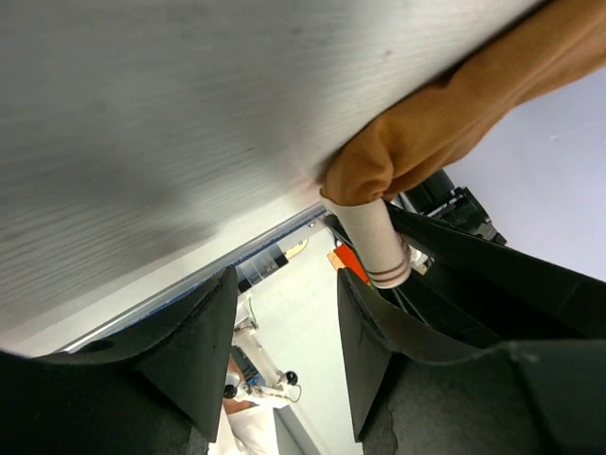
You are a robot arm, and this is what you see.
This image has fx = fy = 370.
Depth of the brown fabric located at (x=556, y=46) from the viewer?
Approximately 12.2 cm.
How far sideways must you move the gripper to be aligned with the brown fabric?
Right 8.9 cm.
